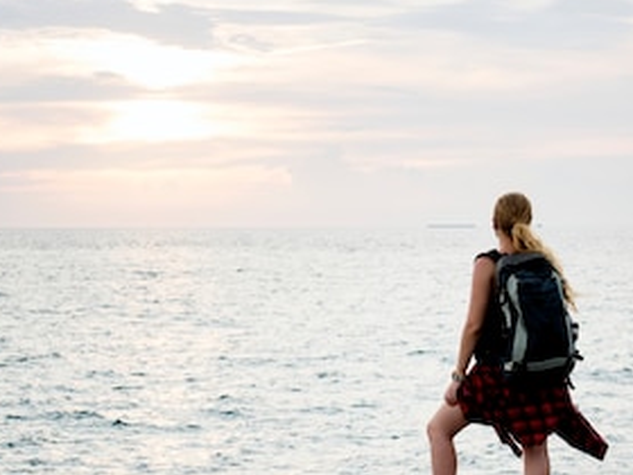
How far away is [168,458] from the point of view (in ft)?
99.3

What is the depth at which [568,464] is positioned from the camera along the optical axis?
2934cm

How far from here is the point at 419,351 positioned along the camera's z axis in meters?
59.0

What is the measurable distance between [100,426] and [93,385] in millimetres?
10668

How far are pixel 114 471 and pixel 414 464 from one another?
805cm

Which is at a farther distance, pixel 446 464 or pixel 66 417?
pixel 66 417

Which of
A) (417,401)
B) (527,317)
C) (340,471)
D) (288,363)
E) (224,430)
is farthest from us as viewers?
(288,363)

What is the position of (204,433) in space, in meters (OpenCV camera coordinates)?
(-3.55, 6.21, 34.16)

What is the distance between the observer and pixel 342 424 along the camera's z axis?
35555 millimetres

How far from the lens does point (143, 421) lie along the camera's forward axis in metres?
36.4

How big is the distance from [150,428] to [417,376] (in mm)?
16690

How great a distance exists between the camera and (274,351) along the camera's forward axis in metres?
59.2

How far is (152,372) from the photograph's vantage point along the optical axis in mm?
50422

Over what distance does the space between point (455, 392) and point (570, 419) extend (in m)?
1.16

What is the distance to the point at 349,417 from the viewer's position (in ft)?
121

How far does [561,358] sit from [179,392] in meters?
35.0

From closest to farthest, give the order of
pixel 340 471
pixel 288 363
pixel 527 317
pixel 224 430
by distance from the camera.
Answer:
pixel 527 317, pixel 340 471, pixel 224 430, pixel 288 363

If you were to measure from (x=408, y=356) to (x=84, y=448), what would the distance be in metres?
27.7

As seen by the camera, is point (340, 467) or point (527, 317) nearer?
point (527, 317)

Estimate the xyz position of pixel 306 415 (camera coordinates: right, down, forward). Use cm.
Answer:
(-36, 620, 3773)

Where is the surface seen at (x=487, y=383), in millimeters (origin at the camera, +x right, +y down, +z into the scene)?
(1607, 1380, 10282)

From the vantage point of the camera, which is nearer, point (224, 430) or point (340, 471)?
point (340, 471)

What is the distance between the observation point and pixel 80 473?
2813cm
